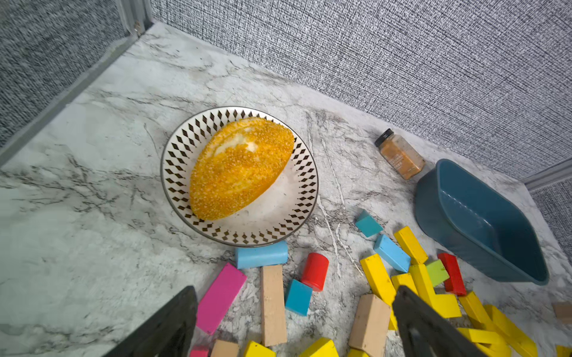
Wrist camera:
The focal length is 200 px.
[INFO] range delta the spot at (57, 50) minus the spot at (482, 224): -15.9 centimeters.
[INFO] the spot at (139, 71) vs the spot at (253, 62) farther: The spot at (253, 62).
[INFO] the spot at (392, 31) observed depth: 39.9 centimeters.
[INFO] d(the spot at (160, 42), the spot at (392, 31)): 44.2 centimeters.
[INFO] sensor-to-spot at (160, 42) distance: 36.2 centimeters.
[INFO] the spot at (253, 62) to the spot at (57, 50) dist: 31.0 centimeters.
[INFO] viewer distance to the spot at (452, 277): 33.5 centimeters.
